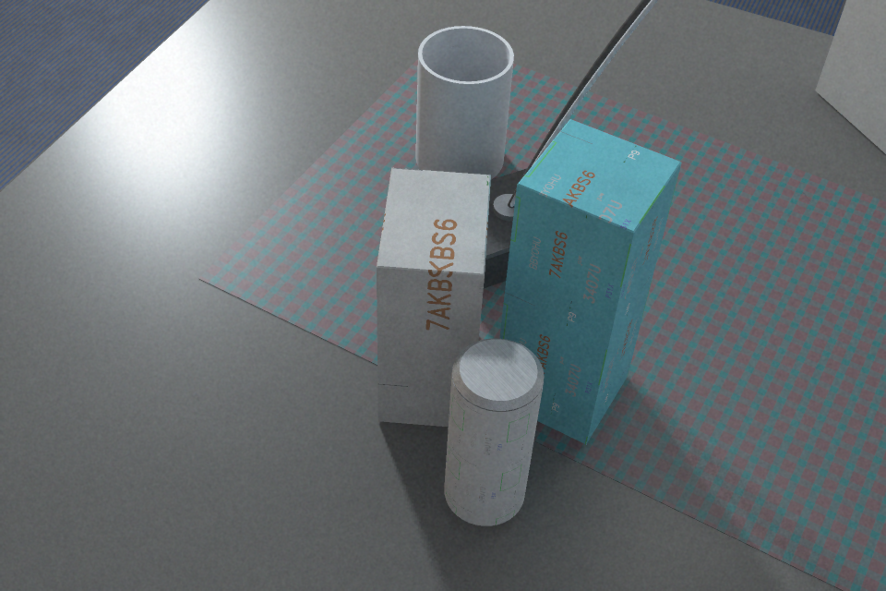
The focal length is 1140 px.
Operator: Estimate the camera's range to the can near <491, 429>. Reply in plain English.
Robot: The distance between the lens and the can near <491, 429> is 65.6 cm.
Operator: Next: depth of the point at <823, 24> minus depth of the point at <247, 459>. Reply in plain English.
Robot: The difference in camera distance, the point at <823, 24> minus the point at <247, 459>, is 179.1 cm.
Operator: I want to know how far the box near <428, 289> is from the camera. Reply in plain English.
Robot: The z-distance from the camera to the box near <428, 289> is 68.7 cm.
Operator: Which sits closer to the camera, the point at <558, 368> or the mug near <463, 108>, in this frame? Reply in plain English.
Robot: Checking the point at <558, 368> against the mug near <463, 108>, the one with less depth is the point at <558, 368>.
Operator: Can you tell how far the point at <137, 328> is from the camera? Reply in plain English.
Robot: The distance between the lens and the point at <137, 328> is 84.1 cm.
